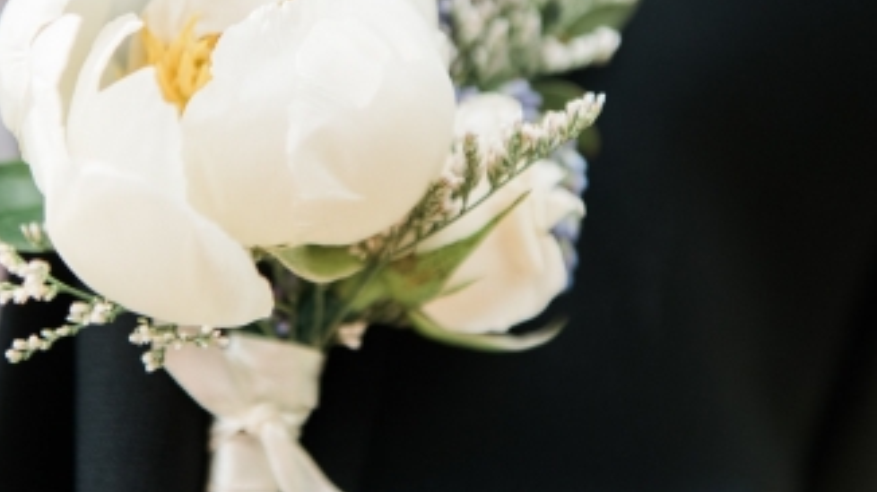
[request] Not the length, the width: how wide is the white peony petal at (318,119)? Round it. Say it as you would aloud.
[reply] Four centimetres.
